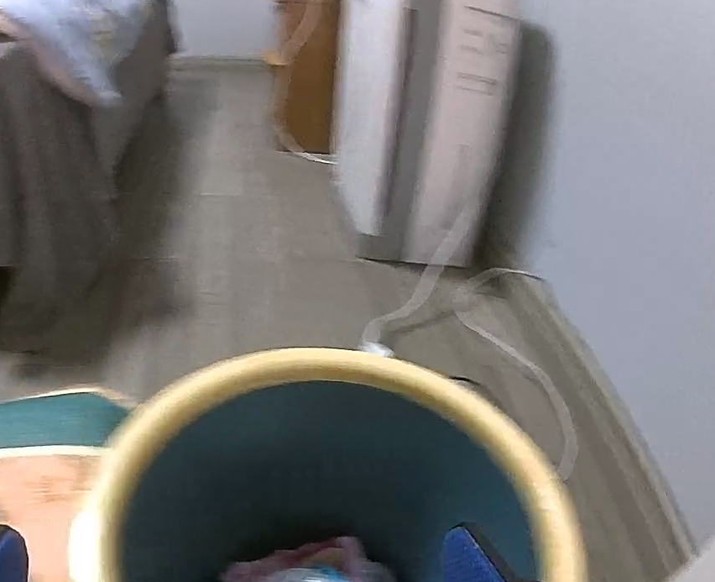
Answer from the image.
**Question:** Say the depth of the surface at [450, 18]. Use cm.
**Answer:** 77.9 cm

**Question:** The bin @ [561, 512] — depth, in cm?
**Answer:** 25.5 cm

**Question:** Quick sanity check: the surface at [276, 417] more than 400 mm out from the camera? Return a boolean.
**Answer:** false

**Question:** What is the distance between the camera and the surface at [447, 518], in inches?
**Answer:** 13.2 in

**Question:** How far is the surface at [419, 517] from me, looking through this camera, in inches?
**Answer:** 14.0 in

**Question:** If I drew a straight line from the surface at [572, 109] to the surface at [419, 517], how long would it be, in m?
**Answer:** 0.703 m

